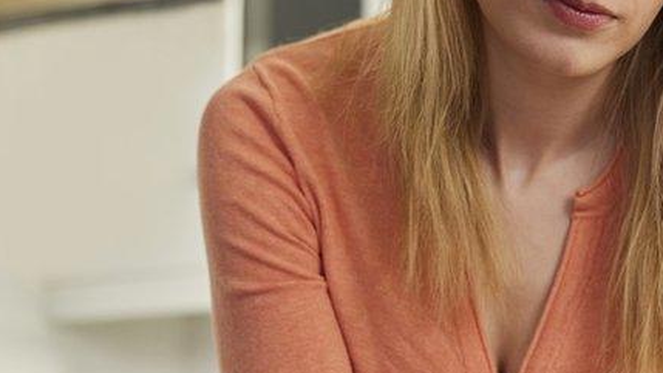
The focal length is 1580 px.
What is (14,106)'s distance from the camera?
3014mm

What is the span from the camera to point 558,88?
4.05 feet

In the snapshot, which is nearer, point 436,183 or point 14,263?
point 436,183

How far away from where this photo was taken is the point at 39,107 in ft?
9.85

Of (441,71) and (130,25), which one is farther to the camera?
(130,25)

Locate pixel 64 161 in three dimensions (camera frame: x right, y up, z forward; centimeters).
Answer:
(-50, 5, 300)

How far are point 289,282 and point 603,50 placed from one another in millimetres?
275

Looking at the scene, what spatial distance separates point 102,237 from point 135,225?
0.25 ft

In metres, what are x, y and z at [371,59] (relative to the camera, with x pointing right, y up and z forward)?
(0.03, 0.10, 1.26)

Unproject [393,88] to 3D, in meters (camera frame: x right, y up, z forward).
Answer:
(0.05, 0.07, 1.21)

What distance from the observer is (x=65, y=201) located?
2984 millimetres

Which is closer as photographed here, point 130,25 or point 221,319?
point 221,319

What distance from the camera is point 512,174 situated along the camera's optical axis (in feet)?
4.10

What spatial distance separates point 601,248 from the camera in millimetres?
1201

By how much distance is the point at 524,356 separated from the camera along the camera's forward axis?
1161 millimetres

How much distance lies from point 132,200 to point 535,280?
1.79 m

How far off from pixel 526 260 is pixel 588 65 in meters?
0.18

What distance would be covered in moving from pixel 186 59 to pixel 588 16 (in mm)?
1829

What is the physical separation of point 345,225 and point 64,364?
2021 millimetres

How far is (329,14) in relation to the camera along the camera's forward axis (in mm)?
3101

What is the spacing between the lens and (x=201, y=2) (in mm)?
2851
